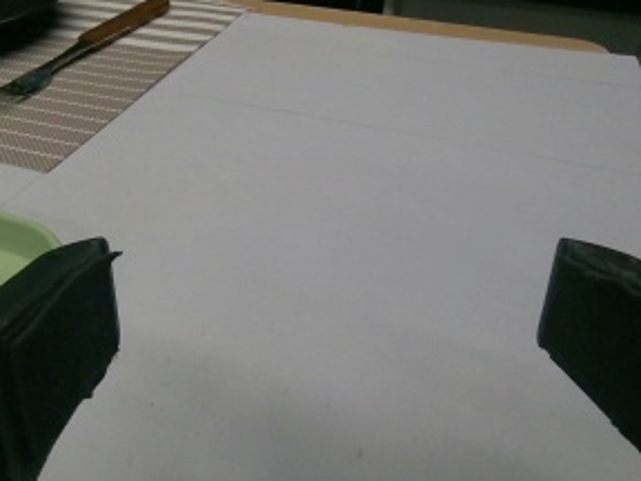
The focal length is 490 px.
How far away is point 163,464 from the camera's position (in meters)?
0.126

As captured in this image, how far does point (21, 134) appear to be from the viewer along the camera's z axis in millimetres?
242

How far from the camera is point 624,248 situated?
0.202 meters

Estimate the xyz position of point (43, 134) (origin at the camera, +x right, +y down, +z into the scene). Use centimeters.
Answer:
(-14.5, -5.5, 24.3)

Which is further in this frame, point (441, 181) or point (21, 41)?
point (21, 41)

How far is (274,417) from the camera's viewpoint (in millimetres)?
139

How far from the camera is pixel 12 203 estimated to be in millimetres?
202

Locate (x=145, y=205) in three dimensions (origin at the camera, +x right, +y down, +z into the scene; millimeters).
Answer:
(-76, -15, 206)

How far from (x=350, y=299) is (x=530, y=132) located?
15.9 cm

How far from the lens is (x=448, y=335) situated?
0.164m

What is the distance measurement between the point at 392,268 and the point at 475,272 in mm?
31

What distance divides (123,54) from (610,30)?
1.546m

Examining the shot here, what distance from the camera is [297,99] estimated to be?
285mm

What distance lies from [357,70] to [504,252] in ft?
0.573

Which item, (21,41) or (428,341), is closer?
(428,341)

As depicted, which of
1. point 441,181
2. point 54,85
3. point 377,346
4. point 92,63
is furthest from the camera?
point 92,63

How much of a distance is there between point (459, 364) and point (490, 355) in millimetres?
11

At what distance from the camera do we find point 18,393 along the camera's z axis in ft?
0.191

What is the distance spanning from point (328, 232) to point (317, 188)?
0.100 feet

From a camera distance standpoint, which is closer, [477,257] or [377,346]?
[377,346]

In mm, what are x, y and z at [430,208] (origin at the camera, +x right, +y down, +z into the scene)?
(48, -14, 215)

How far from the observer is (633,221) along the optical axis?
0.706ft

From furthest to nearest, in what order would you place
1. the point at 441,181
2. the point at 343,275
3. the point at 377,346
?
the point at 441,181, the point at 343,275, the point at 377,346
